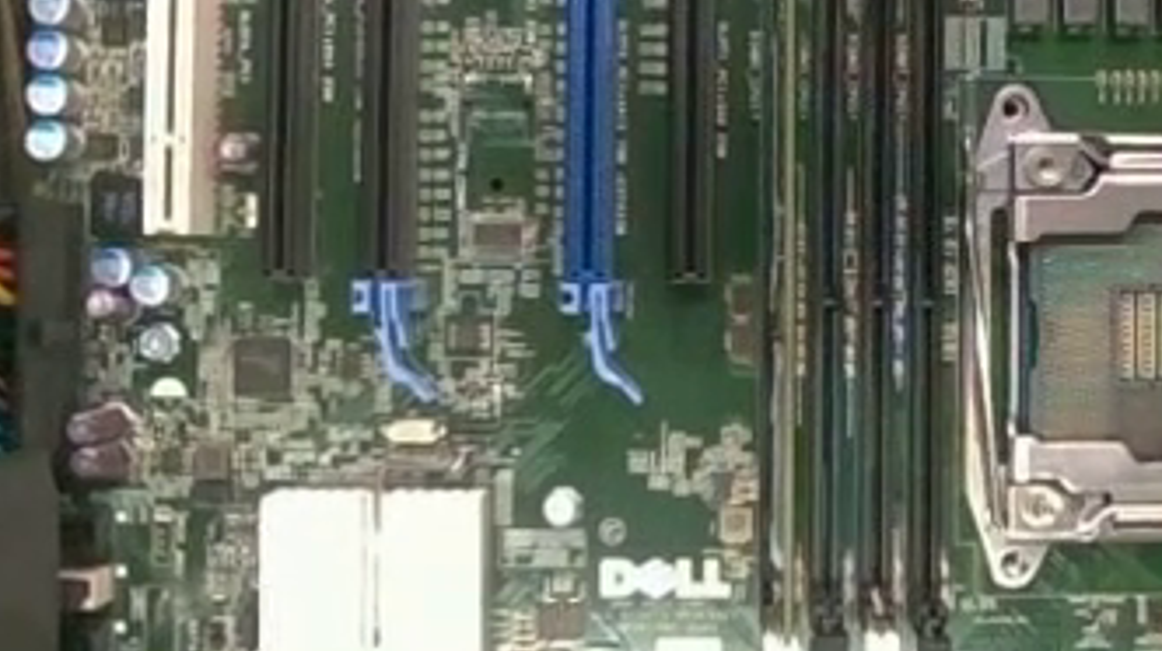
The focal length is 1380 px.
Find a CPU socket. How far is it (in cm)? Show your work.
Location: (1153, 372)
Endpoints: (1158, 138), (1158, 540)
Size in pixels = 540 - 138 = 402 px
True size: about 8.3 cm
Distance from the camera = focal length * true size / size in pixels = 1380 * 8.3 / 402 = 28.5 cm
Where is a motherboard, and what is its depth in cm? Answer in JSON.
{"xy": [841, 155], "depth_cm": 28.7}
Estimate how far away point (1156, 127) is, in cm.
29.0
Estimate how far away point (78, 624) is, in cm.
27.6
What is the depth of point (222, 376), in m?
0.284
